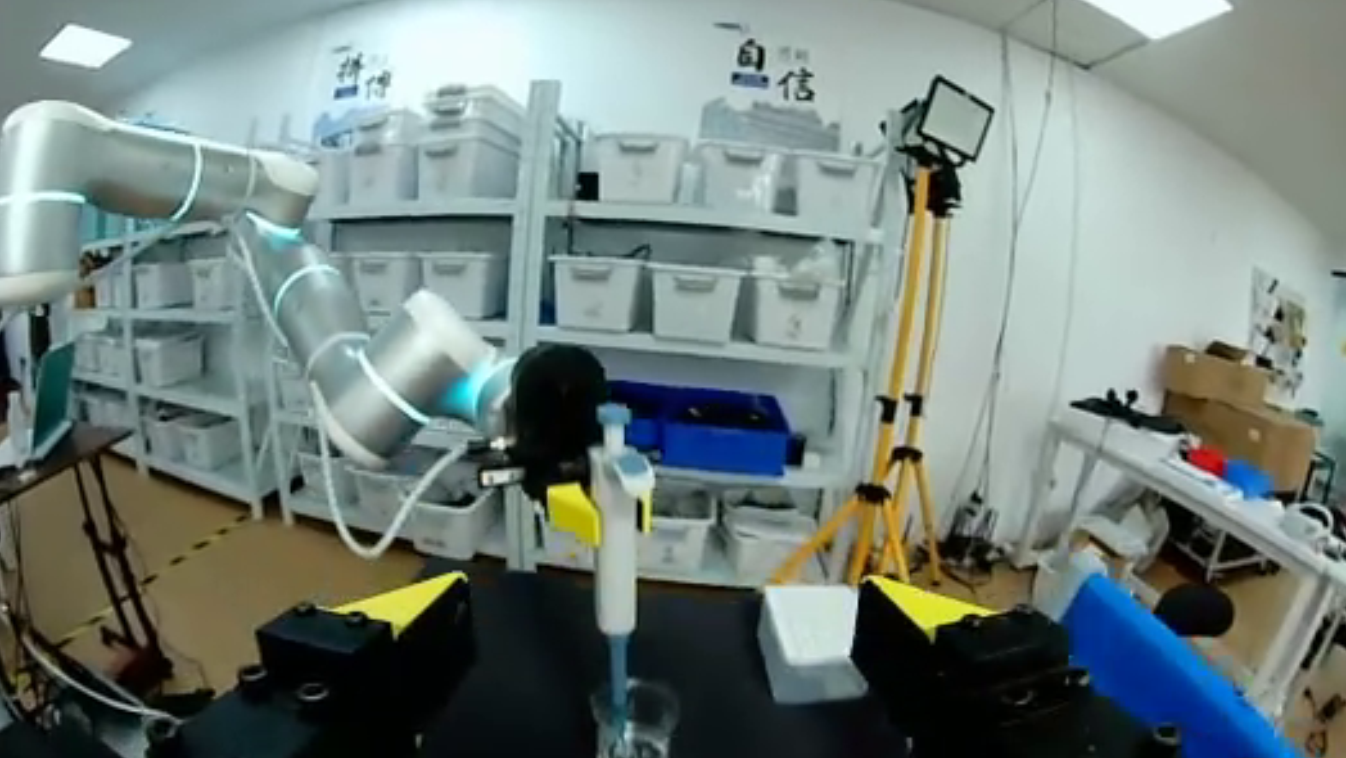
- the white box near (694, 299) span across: 0.25 m
